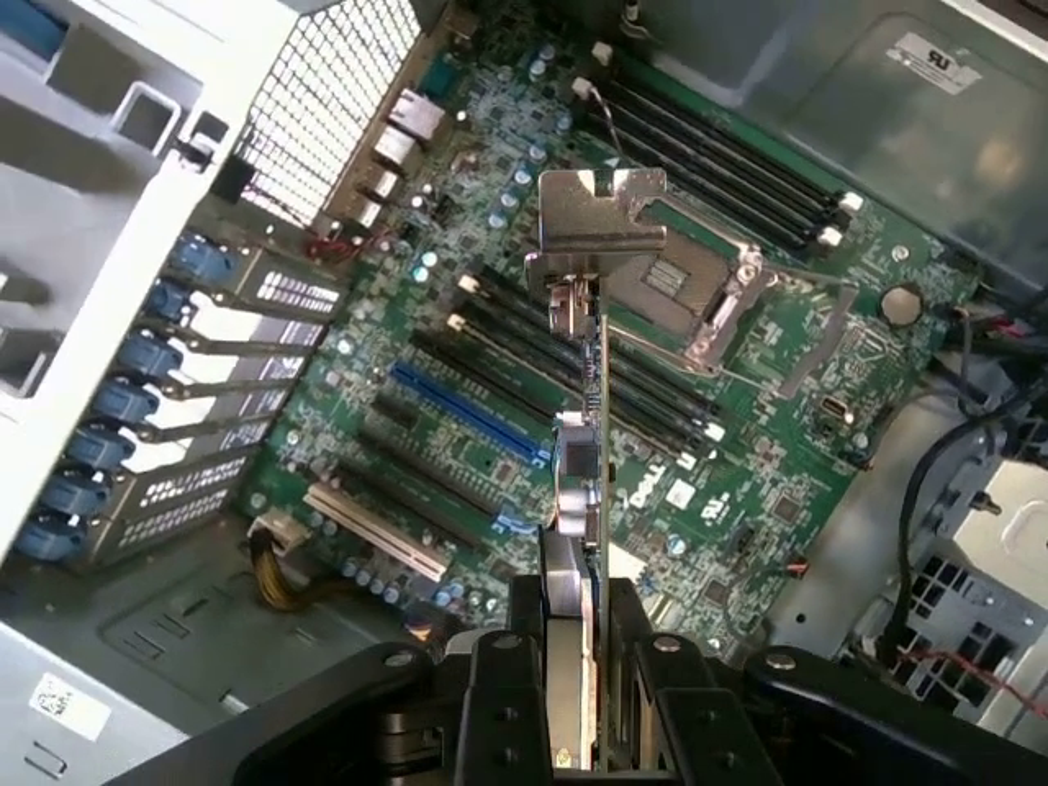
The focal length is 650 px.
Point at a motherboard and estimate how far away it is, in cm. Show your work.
Location: (788, 318)
Endpoints: (359, 243), (831, 513)
Size in pixels = √((831 - 359)² + (513 - 243)²) = 544 px
True size ≈ 28.8 cm
Depth = focal length · true size / size in pixels = 650 · 28.8 / 544 = 34.4 cm
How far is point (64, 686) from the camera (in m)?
0.217
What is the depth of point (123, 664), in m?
0.229
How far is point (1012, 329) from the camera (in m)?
0.312
